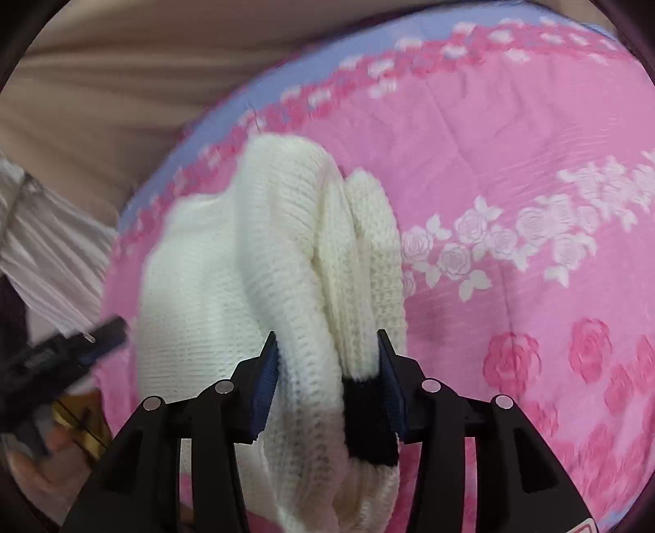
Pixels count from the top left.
Is the distance from the camera to the spot at pixel x=185, y=352 greater than the distance to the black cuff at pixel x=369, y=418? Write 1 for yes and 0 for no. -> 1
Kindly provide the distance between the spot at pixel x=185, y=352 and the black cuff at pixel x=369, y=418. -> 4.4 inches or so.
Need to know if the spot at pixel x=121, y=304 is further from the camera than the spot at pixel x=327, y=271. Write 1 for yes and 0 for no. -> 1
Which is farther out, the spot at pixel x=355, y=353 or the spot at pixel x=327, y=220? -> The spot at pixel x=327, y=220 is the farther one.
